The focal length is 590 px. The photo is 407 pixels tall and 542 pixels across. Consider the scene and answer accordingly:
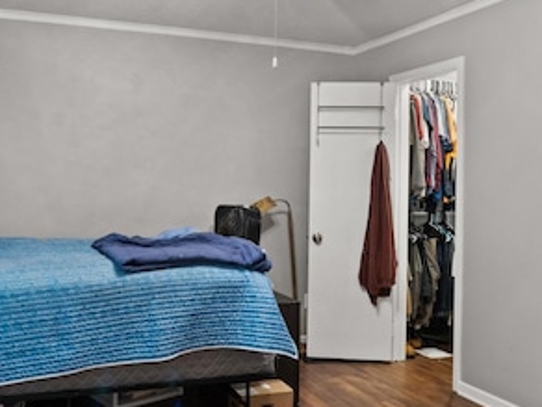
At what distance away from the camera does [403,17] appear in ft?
13.7

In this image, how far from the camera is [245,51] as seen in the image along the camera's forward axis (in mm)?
4743

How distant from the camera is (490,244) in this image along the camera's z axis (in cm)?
375

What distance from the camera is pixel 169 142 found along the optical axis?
14.9 ft

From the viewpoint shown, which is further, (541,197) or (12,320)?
(541,197)

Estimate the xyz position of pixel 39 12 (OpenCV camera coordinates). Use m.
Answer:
(-1.65, -1.36, 4.02)

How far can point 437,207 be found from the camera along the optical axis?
5053mm

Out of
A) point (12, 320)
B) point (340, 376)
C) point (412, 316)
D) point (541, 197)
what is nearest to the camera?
point (12, 320)

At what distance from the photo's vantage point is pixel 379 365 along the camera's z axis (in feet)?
14.6

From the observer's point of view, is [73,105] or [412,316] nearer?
[73,105]

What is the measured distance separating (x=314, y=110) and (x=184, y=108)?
3.30 ft

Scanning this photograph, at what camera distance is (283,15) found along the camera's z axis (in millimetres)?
4191

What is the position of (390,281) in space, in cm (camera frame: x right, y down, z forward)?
(85, 55, 443)

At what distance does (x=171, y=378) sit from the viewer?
9.23ft

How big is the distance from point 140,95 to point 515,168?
8.57ft

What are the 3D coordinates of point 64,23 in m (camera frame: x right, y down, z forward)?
(-1.52, -1.32, 4.15)

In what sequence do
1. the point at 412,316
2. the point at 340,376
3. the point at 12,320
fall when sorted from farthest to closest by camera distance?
the point at 412,316 → the point at 340,376 → the point at 12,320

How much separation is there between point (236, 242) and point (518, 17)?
208 centimetres

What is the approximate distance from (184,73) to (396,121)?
1650mm

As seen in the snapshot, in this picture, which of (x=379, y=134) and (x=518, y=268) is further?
(x=379, y=134)

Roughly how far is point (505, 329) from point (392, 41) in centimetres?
226

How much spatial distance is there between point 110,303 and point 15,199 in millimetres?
1896

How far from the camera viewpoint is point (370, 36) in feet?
15.5
